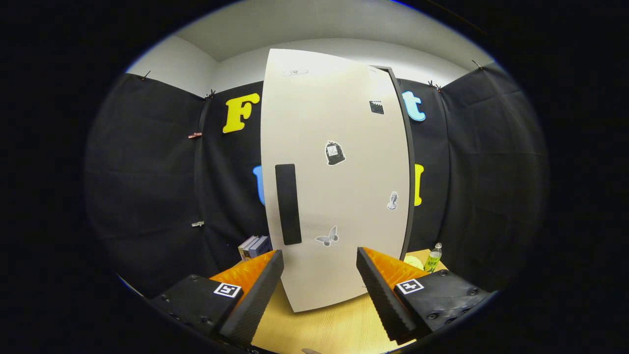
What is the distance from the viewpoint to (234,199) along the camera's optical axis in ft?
2.742

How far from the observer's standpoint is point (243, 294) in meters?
0.067

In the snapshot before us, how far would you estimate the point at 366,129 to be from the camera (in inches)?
12.46

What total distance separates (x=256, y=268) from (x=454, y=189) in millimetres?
1216

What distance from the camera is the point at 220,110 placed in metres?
0.852

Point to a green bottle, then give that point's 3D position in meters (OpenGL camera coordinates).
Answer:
(433, 258), at (0.515, -0.384, -0.507)

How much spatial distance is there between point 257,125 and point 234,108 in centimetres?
25.7

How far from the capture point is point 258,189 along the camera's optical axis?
0.860m

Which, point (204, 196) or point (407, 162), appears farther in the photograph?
point (204, 196)

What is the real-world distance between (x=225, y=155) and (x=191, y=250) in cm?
74.2

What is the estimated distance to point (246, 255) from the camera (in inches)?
21.66

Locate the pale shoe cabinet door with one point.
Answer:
(334, 187)

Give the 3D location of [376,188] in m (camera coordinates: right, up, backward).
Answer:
(0.127, -0.012, -0.334)

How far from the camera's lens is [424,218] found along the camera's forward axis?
0.900 meters

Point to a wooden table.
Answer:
[324,329]

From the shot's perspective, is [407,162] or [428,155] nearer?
[407,162]

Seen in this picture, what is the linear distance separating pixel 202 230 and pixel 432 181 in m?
1.566

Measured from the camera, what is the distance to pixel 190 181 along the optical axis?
0.795 m

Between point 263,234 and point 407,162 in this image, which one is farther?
point 263,234

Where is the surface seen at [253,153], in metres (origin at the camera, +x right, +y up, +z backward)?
(-0.367, 0.195, -0.857)
